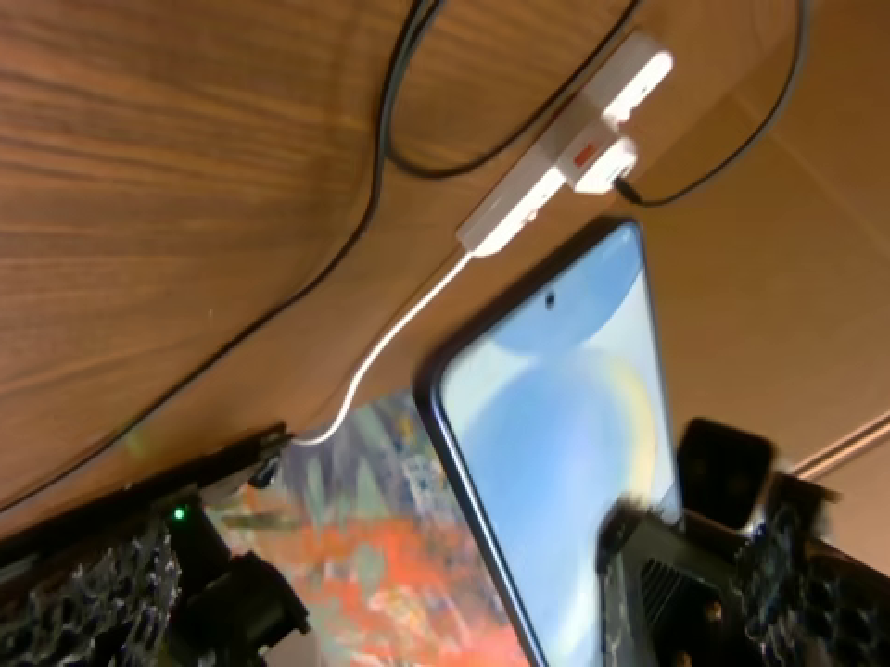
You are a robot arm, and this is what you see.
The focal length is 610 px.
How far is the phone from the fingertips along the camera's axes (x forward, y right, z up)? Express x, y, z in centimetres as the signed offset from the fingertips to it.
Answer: (4.6, 1.7, 2.0)
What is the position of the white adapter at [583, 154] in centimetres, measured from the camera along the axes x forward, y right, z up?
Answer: (42.6, 7.9, 12.7)
